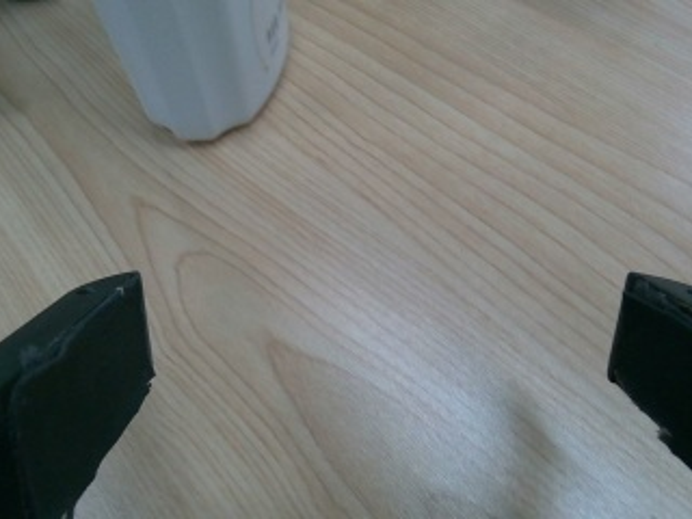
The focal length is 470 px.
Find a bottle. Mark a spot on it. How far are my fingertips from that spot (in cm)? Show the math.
Where the fingertips would meet: at (373, 286), depth ~ 11.2 cm
Bottle: at (197, 48), depth ~ 14.5 cm
Forward = object depth - fingertip depth = 14.5 - 11.2 = 3.3 cm
Right of the fingertips ~ -5.2 cm
Down from the fingertips ~ -7.2 cm
Distance = sqrt(forward**2 + right**2 + down**2) = sqrt(3.3**2 + (-5.2)**2 + (-7.2)**2) = 9.5 cm
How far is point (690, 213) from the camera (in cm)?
14.9
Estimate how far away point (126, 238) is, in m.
0.155
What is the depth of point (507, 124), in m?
0.172
